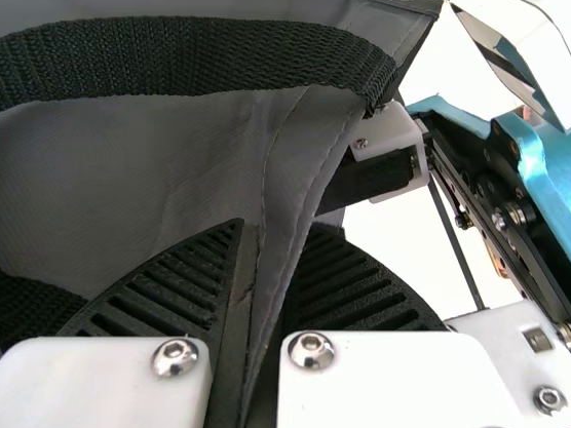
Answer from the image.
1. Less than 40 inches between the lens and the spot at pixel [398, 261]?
Yes
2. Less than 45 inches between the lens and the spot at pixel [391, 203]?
Yes
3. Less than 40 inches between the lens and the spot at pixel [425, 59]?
Yes
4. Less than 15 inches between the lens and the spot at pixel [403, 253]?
No
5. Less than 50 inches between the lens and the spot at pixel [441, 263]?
Yes
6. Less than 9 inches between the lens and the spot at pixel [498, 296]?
No
